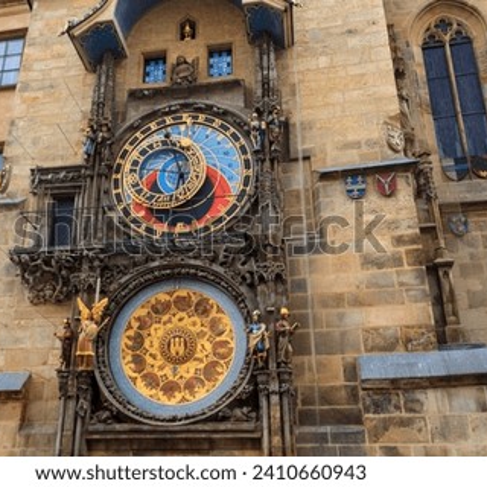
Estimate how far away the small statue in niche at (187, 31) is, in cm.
1029.7
